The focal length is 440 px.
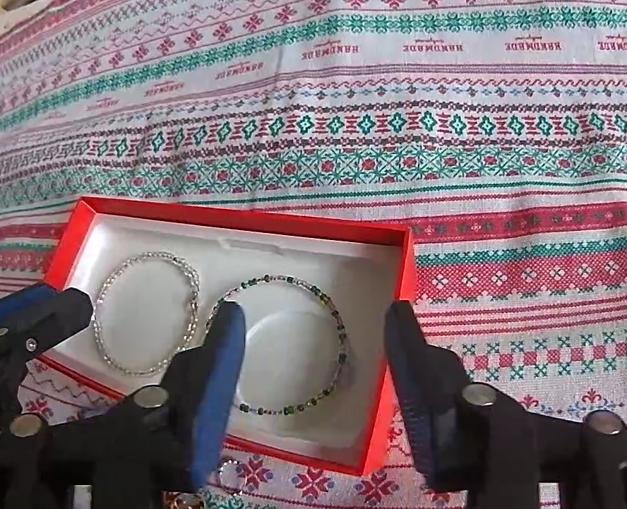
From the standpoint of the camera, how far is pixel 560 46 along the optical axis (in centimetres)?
23.7

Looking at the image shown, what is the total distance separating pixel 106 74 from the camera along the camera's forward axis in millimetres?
354

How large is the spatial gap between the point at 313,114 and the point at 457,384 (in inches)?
8.17

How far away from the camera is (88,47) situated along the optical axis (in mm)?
370

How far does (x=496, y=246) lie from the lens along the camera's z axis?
204mm

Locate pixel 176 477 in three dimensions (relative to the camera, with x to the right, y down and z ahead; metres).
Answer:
(-0.024, 0.040, 0.066)

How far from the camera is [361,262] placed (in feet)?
0.579

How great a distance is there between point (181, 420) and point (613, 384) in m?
0.180

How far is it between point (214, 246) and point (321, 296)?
0.193ft

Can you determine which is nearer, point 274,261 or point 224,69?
point 274,261

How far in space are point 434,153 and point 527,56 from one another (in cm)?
11.0

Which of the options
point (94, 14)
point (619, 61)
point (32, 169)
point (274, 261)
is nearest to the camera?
point (274, 261)

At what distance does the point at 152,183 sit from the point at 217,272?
0.112 m

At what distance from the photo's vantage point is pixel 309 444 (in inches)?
5.83

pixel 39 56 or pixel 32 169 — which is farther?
pixel 39 56

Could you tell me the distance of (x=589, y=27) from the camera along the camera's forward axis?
0.229m

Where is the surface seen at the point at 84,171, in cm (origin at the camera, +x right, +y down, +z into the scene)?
(-17.0, -5.7, 28.5)

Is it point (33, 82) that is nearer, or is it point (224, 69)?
point (224, 69)

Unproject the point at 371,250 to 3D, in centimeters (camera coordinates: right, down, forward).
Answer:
(2.4, -0.1, 17.6)

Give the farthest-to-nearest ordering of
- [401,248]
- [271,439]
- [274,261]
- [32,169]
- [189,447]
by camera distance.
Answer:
[32,169]
[274,261]
[401,248]
[271,439]
[189,447]

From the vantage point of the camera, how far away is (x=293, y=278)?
0.185 meters

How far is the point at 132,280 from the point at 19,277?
5.19 inches

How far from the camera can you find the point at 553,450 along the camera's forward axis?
2.66 inches
